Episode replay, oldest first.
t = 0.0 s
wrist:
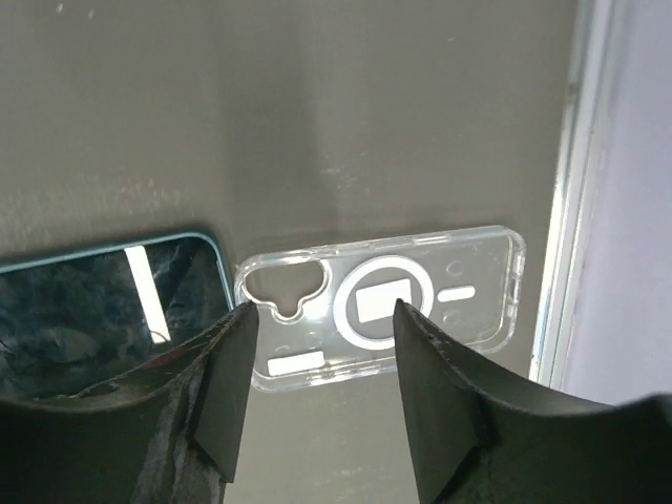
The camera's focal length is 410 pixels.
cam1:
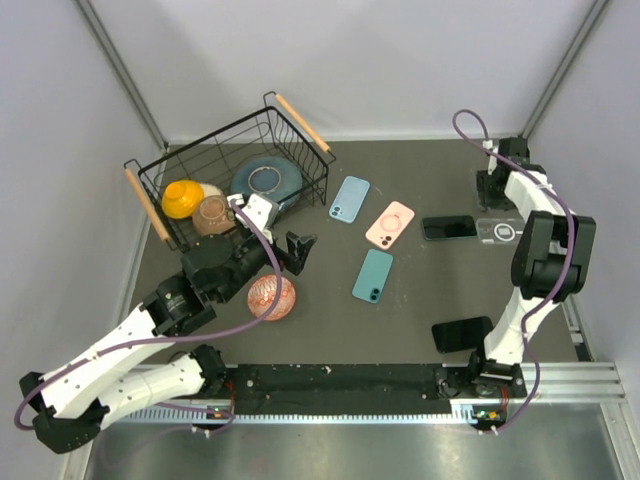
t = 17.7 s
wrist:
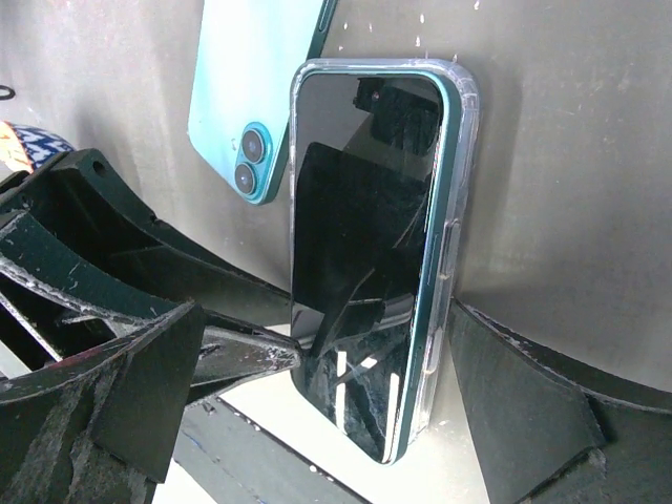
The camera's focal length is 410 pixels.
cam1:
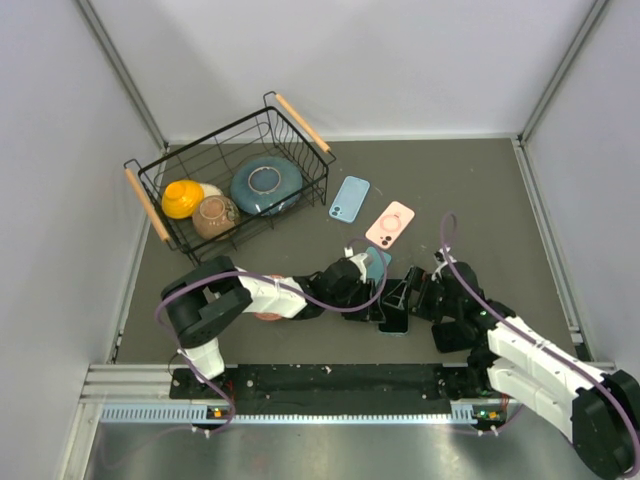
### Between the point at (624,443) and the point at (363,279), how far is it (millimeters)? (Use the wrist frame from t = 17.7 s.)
96 mm

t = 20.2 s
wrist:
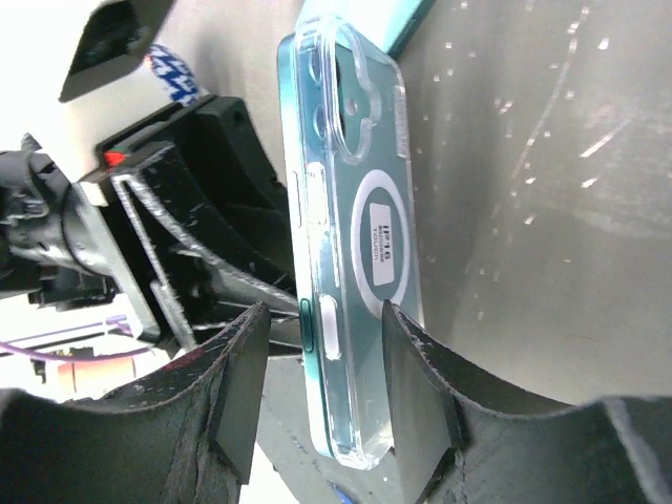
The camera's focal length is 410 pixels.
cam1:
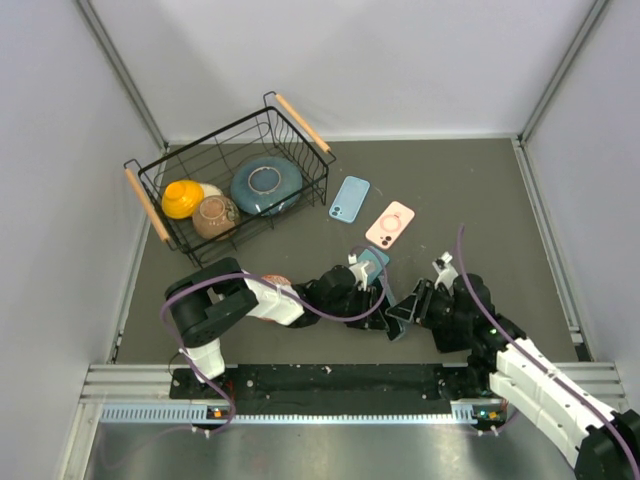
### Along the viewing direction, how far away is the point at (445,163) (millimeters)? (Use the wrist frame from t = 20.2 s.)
170 mm

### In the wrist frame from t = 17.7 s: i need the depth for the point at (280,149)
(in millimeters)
182 mm

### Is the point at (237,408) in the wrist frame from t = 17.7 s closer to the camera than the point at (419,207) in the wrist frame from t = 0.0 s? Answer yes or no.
No

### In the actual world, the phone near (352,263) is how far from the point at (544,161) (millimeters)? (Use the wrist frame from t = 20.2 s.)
73 mm

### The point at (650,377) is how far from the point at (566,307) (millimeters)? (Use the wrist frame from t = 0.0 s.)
56 mm

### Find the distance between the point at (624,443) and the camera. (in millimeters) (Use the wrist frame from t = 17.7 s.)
61 mm

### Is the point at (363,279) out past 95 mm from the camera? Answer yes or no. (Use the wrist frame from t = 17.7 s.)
Yes

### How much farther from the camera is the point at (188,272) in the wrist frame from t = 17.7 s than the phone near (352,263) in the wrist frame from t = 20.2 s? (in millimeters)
48 mm

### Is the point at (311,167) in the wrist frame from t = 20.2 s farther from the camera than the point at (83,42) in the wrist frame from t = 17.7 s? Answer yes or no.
No

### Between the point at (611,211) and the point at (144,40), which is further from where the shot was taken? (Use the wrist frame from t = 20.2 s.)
The point at (144,40)

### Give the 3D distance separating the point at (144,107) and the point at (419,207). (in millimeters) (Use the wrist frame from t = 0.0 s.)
131 mm

